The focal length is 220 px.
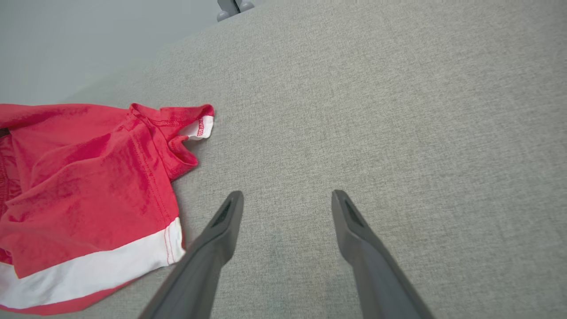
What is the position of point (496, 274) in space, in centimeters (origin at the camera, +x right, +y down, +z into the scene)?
(11.2, 5.1, 10.9)

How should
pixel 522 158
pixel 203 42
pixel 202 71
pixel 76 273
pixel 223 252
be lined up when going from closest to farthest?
pixel 223 252, pixel 522 158, pixel 76 273, pixel 202 71, pixel 203 42

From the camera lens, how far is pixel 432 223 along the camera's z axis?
5.05 inches

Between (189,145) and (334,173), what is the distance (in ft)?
0.46

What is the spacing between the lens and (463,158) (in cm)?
13.6

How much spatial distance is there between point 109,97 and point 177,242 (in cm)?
28.0

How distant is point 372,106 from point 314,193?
0.08 meters

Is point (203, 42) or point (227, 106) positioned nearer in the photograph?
point (227, 106)

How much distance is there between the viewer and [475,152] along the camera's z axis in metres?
0.13

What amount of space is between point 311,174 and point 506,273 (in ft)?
0.40

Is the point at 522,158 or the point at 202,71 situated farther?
the point at 202,71

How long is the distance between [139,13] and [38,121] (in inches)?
19.84

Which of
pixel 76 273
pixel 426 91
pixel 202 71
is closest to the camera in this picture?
pixel 426 91

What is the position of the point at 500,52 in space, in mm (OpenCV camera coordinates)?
(162, -93, 154)

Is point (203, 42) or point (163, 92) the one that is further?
point (203, 42)

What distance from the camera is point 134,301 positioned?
0.546 ft

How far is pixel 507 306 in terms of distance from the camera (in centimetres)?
10.2

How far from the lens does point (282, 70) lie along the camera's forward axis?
0.21 metres

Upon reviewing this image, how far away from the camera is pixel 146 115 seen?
210 mm

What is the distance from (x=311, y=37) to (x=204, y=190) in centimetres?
18.7

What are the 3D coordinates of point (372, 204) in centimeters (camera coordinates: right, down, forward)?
(5.8, 1.8, 14.2)

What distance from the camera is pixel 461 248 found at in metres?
0.12

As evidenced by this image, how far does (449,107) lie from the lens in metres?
0.15
